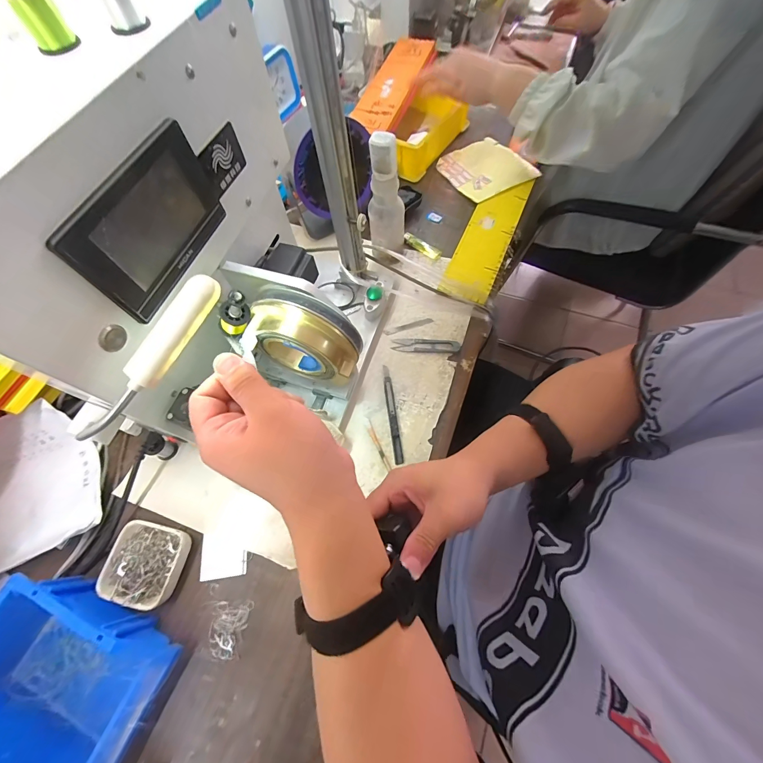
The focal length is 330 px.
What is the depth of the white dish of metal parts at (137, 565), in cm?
39.0
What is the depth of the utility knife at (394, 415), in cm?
46.7
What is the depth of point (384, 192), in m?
0.466
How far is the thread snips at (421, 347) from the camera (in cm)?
50.5
